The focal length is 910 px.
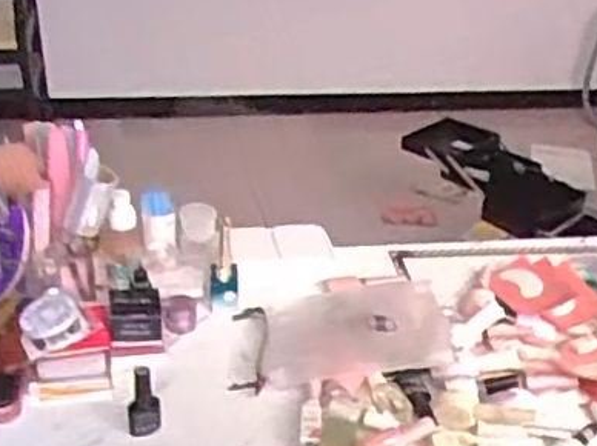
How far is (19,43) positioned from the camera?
2.424m

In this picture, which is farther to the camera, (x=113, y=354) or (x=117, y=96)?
(x=117, y=96)

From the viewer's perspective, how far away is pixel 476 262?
1118 mm

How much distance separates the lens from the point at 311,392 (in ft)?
2.857

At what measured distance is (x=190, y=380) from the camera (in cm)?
89.3

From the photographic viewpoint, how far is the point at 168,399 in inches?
34.09

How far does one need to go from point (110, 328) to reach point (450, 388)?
0.338 m

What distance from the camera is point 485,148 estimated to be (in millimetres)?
2073

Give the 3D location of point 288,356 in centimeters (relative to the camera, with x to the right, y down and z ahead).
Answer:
(-1.0, 13.3, 89.7)

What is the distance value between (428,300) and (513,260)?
21.7cm

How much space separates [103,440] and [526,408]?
15.84 inches

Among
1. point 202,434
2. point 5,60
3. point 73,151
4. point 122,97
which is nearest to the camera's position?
point 202,434

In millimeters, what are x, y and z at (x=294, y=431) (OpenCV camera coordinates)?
(-4, 200, 860)

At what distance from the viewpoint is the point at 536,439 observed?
83.7cm

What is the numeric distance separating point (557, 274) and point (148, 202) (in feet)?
1.598

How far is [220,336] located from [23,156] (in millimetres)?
267

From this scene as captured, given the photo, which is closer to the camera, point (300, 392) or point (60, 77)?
point (300, 392)

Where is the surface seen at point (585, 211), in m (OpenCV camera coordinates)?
(0.677, -0.028, 2.111)

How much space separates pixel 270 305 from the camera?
101.9 centimetres

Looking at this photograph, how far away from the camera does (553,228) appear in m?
2.098

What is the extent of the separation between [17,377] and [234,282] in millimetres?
251

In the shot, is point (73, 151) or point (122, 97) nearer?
point (73, 151)

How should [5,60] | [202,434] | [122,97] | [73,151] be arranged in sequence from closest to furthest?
1. [202,434]
2. [73,151]
3. [5,60]
4. [122,97]
